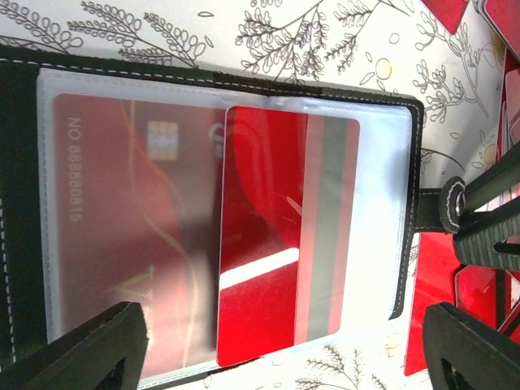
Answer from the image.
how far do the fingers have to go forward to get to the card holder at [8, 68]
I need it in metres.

0.019

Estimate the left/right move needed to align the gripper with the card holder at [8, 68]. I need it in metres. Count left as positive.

0.069

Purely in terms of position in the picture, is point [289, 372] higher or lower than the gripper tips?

lower

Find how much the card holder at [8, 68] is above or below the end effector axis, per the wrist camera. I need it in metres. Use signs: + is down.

-0.063

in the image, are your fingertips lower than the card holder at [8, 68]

yes

